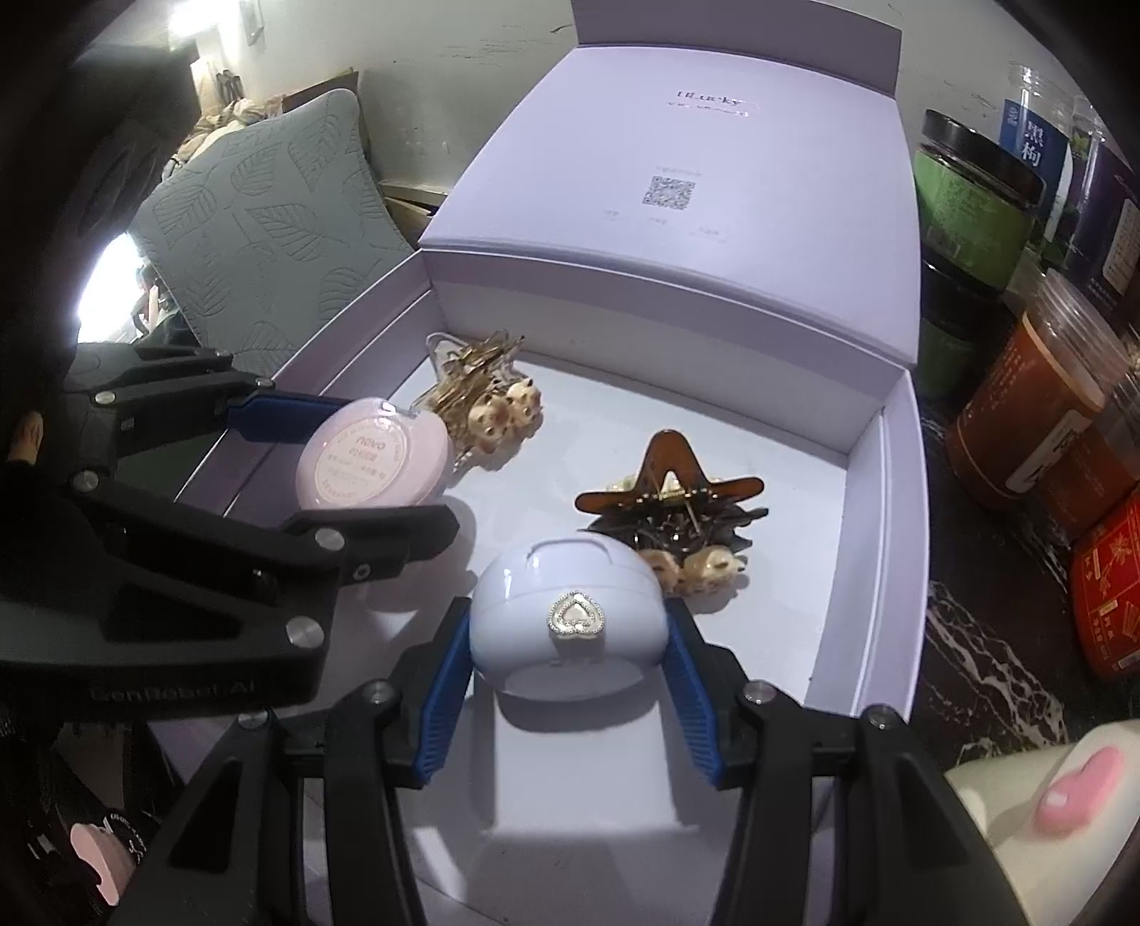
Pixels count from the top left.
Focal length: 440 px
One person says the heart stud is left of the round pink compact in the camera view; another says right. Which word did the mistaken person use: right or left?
left
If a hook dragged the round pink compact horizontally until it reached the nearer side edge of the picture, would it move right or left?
left
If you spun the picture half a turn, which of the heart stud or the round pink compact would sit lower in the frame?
the round pink compact
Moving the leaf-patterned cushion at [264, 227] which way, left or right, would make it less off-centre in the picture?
right
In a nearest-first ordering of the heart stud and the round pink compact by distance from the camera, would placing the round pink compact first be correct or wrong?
wrong
